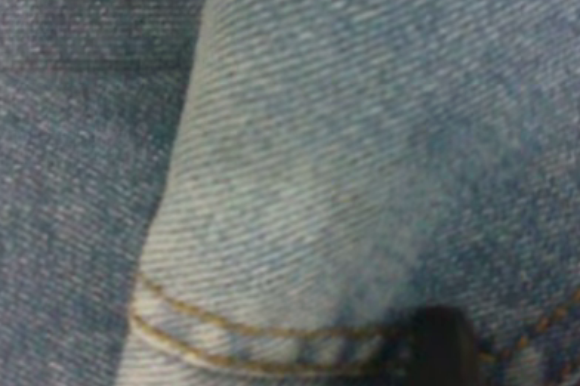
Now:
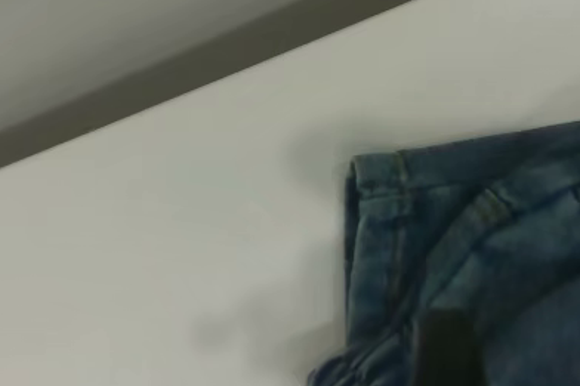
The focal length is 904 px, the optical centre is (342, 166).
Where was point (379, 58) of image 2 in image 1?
out of view
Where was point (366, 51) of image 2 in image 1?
out of view
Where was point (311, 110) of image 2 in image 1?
out of view
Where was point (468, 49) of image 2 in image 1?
out of view
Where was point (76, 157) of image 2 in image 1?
out of view
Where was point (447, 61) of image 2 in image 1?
out of view
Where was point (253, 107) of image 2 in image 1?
out of view
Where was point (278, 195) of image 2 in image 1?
out of view
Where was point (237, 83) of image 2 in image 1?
out of view
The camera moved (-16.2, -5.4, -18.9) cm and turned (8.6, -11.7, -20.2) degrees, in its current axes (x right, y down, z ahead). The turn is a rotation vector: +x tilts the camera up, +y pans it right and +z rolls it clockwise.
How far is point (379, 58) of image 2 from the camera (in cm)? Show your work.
In image 1: out of view, so can't triangulate
Depth ≈ 37.1 cm
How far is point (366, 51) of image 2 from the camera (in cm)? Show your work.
In image 1: out of view, so can't triangulate
Depth ≈ 37.2 cm
